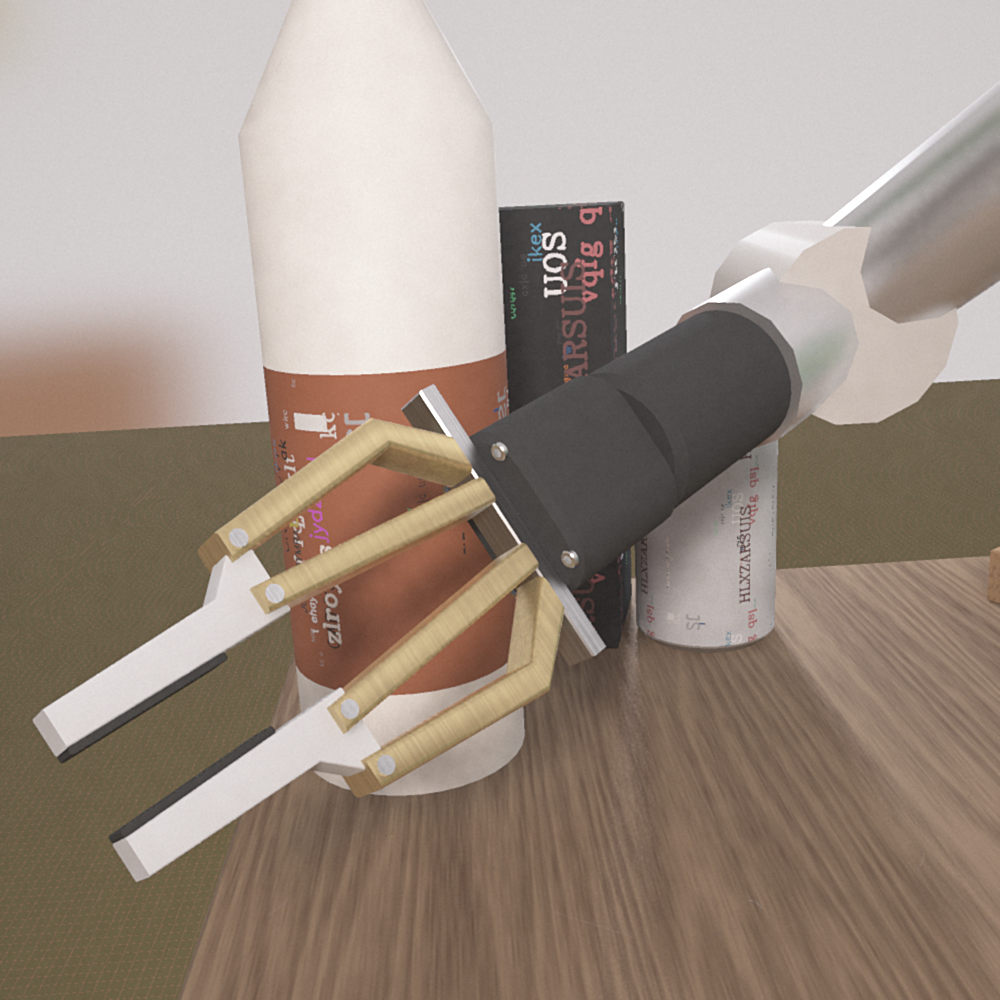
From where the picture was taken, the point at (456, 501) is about 0.289 metres away.
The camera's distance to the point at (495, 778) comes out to 0.414 metres.
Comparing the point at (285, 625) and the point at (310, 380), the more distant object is the point at (285, 625).
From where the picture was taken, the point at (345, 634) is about 0.392 metres away.
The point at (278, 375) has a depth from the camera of 0.380 metres.
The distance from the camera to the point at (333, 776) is 0.415 metres.
